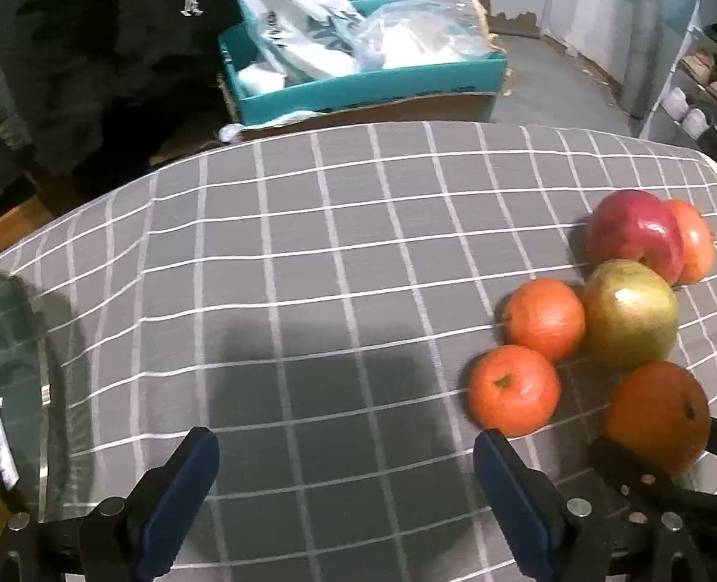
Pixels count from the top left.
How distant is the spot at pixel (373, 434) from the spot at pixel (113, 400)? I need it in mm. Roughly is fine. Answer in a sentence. The real-world distance between the spot at pixel (113, 400) and the spot at pixel (373, 434) is approximately 142 mm.
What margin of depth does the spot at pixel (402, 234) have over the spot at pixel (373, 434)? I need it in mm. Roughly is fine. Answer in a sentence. The distance from the camera to the spot at pixel (402, 234) exceeds that to the spot at pixel (373, 434) by 60 mm.
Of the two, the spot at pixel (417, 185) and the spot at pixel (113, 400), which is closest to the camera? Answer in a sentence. Depth-wise, of the spot at pixel (417, 185) and the spot at pixel (113, 400), the nearer is the spot at pixel (113, 400).
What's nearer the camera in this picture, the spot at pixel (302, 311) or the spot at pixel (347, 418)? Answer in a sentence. Of the spot at pixel (302, 311) and the spot at pixel (347, 418), the camera is closer to the spot at pixel (347, 418).
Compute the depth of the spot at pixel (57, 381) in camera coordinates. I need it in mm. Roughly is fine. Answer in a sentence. The camera sees the spot at pixel (57, 381) at a depth of 157 mm.
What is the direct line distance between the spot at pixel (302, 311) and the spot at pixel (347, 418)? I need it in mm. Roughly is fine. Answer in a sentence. The estimated distance from the spot at pixel (347, 418) to the spot at pixel (302, 311) is 62 mm.
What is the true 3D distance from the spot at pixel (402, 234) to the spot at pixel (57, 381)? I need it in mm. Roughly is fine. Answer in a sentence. The segment joining the spot at pixel (402, 234) and the spot at pixel (57, 381) has a length of 234 mm.
